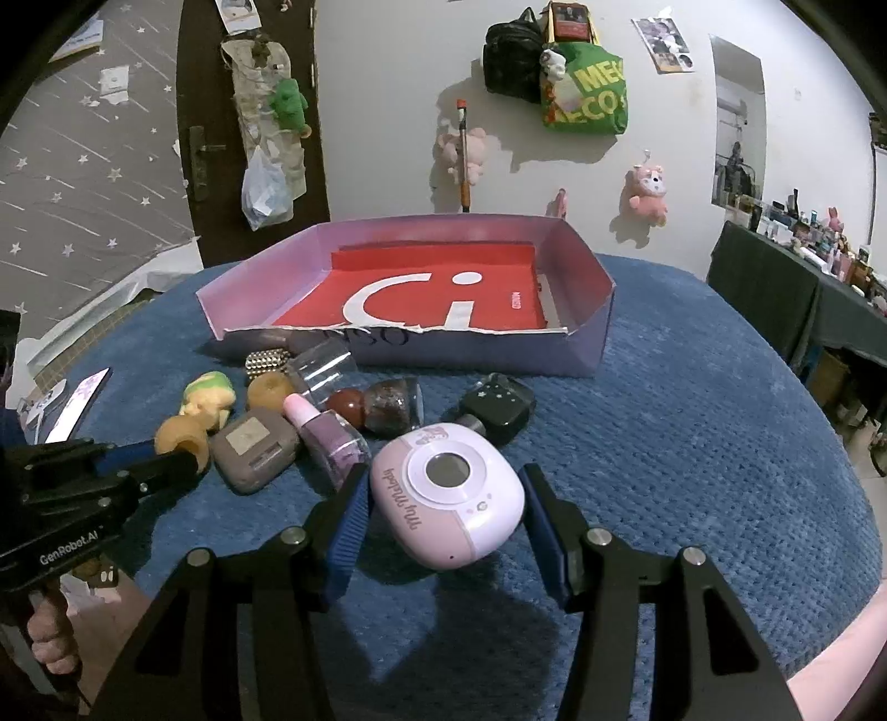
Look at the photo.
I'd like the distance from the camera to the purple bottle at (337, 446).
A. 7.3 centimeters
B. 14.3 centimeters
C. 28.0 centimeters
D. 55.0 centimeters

B. 14.3 centimeters

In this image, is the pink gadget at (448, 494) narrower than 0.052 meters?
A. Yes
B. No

A. Yes

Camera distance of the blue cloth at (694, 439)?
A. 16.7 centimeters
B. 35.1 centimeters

A. 16.7 centimeters

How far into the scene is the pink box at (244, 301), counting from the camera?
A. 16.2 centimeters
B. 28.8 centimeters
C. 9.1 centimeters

B. 28.8 centimeters

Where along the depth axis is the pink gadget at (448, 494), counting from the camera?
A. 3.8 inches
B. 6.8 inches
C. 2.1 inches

A. 3.8 inches

